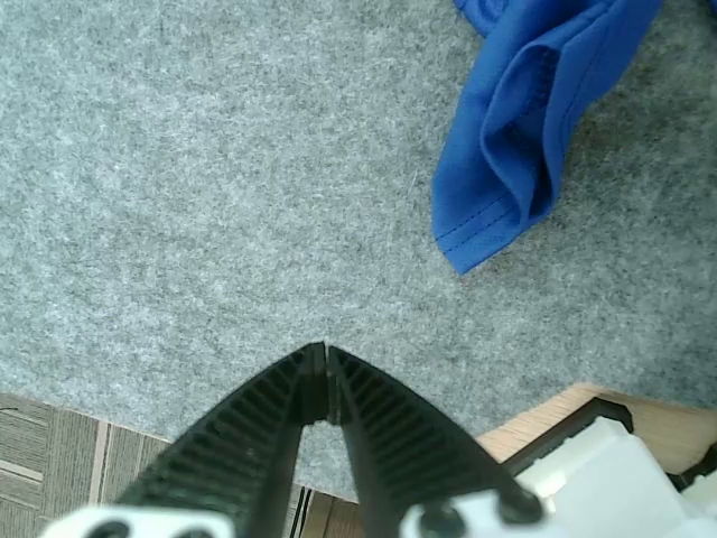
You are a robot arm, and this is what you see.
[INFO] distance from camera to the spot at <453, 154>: 6.8 inches
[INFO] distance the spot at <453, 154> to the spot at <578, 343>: 3.6 inches
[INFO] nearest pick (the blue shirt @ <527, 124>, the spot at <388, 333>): The blue shirt @ <527, 124>
